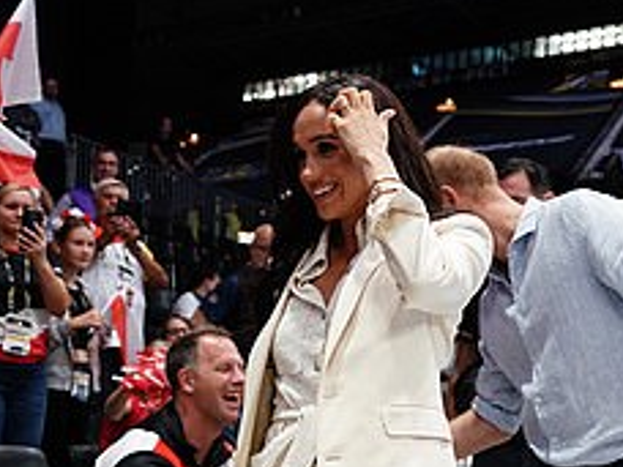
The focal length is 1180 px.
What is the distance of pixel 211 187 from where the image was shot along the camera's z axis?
1274 centimetres

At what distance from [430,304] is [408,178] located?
25 cm

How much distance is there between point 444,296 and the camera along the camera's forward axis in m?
1.70

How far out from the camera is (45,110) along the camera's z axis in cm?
908

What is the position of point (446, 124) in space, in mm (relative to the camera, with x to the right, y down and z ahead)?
(2607, -2080, 22913)

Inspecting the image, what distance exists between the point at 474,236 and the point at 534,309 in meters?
0.68

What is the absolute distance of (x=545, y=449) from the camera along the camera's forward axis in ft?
7.86

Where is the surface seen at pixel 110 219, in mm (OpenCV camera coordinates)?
(-1115, -70, 6566)

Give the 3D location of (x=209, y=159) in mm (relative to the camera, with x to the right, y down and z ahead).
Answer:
(-1905, -1350, 22099)

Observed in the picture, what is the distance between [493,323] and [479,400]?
181 millimetres

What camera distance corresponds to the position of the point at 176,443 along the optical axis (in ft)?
9.76

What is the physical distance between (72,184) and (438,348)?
8.27 metres

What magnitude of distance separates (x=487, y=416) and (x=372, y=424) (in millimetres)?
1032

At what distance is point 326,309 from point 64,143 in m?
7.82

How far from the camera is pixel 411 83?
23.2m

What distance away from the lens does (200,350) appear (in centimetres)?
298

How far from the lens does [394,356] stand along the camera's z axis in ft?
5.69

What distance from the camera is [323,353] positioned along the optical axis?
1.76m
